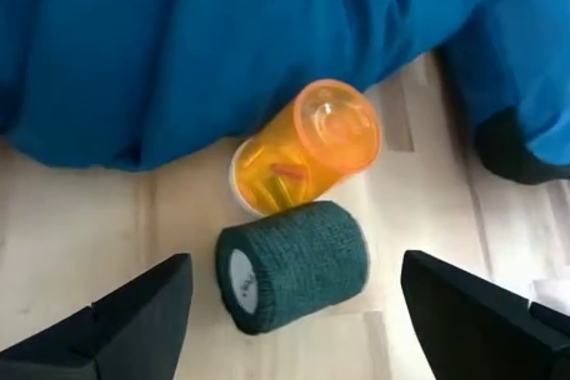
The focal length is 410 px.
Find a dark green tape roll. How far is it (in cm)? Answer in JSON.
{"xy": [290, 281], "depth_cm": 14.9}
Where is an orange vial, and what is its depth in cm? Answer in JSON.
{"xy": [309, 144], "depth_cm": 14.7}
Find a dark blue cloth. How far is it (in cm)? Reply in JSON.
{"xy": [159, 58], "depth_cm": 12.7}
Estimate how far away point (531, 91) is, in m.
0.227
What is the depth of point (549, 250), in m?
0.292
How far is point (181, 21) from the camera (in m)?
0.124
